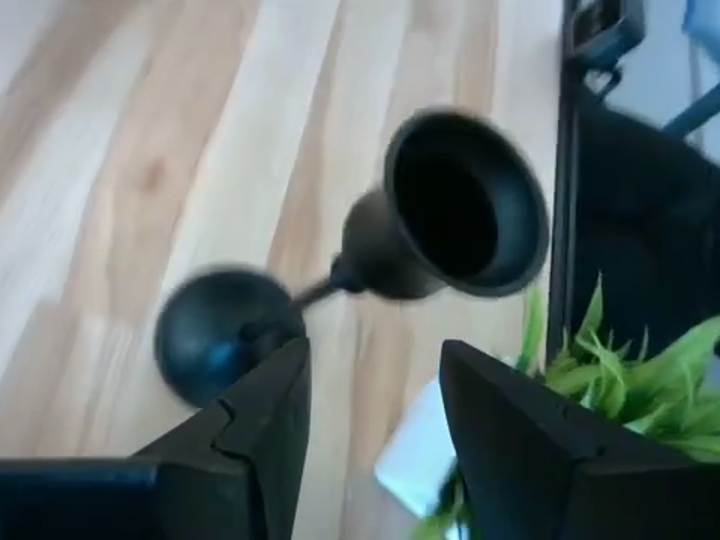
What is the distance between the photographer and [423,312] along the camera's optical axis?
32.7cm

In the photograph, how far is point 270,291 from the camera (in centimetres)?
26.0

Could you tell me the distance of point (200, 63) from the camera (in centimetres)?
27.5

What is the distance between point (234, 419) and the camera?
0.067 metres

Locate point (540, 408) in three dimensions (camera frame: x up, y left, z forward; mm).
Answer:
(-21, -27, 73)

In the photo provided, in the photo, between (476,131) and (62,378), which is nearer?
(476,131)

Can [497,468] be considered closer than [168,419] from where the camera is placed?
Yes

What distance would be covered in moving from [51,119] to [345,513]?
255 millimetres

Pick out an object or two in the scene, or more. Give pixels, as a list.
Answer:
- short black holder (345, 270)

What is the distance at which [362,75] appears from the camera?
0.340m

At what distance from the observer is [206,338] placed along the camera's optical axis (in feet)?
0.766

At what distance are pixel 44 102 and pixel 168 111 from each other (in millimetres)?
59

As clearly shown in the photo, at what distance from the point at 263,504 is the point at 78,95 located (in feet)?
0.805

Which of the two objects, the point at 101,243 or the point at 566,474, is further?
the point at 101,243

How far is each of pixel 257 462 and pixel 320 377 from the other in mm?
219

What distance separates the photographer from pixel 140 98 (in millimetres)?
252

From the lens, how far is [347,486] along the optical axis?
27.2 centimetres

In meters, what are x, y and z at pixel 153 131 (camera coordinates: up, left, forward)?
(0.074, 0.110, 0.252)
